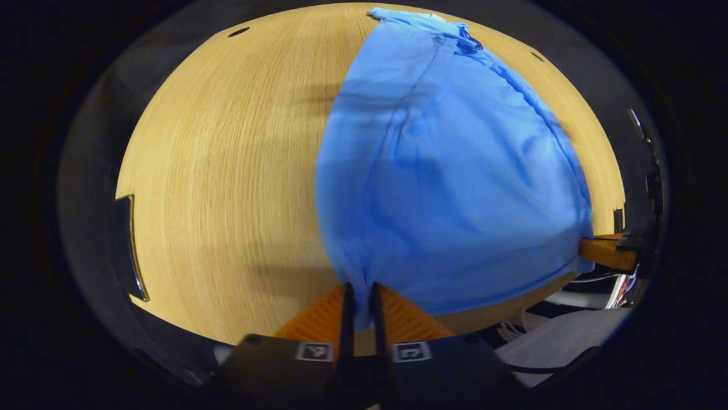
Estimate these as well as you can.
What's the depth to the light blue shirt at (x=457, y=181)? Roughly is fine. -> approximately 6 inches
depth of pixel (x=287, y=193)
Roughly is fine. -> approximately 6 inches
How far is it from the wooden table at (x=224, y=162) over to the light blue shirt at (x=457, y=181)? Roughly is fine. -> approximately 8 inches
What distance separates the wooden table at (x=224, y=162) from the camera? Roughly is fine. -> approximately 6 inches
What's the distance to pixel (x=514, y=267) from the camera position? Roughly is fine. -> approximately 6 inches
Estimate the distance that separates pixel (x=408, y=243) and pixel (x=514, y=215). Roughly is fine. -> approximately 5 inches
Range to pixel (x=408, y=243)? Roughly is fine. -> approximately 6 inches
